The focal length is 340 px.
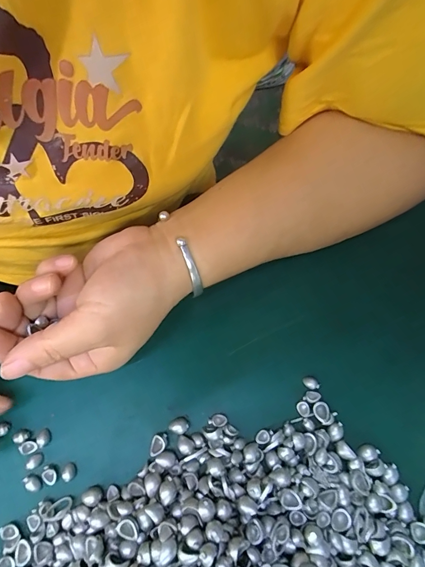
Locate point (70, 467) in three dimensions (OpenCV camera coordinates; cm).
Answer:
(-8.8, 11.4, 21.5)

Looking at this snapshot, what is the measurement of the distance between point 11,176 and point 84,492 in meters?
0.192

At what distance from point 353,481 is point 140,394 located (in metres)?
0.140

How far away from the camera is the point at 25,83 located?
0.158 m

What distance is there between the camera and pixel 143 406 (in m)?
0.228

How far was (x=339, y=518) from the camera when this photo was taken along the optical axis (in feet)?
0.660

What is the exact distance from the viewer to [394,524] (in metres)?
0.203

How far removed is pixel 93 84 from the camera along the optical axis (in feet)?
0.515

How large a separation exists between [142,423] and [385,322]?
0.183m

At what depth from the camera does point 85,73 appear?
0.155 m

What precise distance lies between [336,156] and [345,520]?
0.687 ft

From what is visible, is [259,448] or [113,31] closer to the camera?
[113,31]

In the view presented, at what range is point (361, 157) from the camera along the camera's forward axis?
0.653 feet

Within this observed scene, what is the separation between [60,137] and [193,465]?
20.4 cm

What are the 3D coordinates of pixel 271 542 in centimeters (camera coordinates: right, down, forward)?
(3.2, 14.1, 19.1)

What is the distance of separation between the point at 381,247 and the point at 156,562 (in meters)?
0.232

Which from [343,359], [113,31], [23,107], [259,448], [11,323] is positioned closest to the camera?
[113,31]

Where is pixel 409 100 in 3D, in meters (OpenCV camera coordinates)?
(0.105, -0.098, 0.182)

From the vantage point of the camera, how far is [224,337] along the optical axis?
0.234 m

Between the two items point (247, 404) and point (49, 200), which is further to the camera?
point (247, 404)

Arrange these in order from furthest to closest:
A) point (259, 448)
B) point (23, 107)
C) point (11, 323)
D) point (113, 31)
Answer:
1. point (259, 448)
2. point (11, 323)
3. point (23, 107)
4. point (113, 31)

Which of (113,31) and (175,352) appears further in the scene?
(175,352)

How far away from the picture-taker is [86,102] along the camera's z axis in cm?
16.5
